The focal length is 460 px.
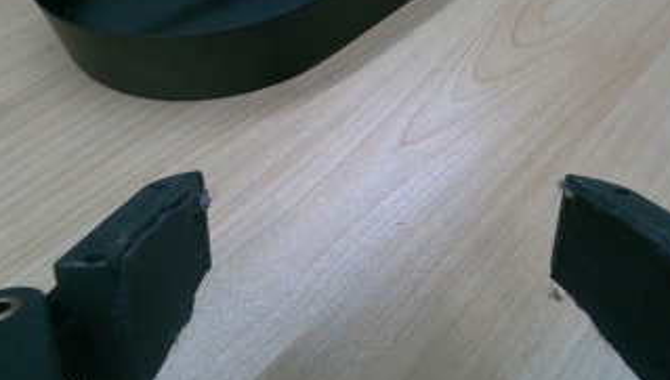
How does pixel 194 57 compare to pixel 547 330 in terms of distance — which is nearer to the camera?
pixel 547 330

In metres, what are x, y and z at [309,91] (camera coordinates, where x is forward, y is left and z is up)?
(0.181, 0.010, 0.039)

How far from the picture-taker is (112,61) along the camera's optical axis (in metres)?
0.172

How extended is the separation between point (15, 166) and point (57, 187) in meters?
0.022

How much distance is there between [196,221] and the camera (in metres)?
0.090

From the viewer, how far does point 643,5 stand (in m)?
0.203

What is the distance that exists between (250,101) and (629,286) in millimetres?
142

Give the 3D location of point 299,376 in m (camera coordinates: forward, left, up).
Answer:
(0.119, 0.009, -0.048)

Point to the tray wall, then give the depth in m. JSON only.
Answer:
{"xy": [240, 55], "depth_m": 0.168}

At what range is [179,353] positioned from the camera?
0.124 m

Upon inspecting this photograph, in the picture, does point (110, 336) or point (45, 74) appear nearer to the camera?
point (110, 336)

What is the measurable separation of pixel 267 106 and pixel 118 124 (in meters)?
0.058

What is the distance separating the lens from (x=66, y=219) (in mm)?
151

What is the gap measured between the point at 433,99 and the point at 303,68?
0.178 ft

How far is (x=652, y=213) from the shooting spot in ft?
0.243

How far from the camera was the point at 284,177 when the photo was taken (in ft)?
0.515

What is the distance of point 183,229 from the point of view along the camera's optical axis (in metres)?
0.085

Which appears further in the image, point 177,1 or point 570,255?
point 177,1
